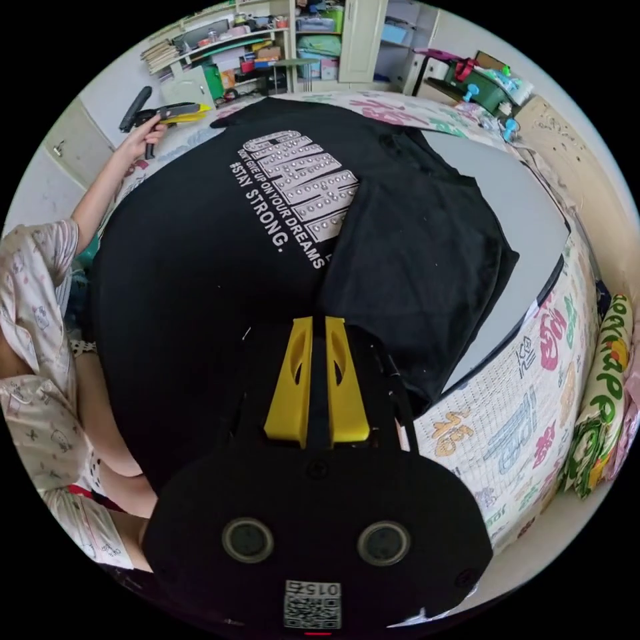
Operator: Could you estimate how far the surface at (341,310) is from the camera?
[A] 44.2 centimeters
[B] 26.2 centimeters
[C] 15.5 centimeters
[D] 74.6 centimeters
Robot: B
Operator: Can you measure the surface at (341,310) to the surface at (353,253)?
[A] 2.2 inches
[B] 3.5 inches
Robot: B
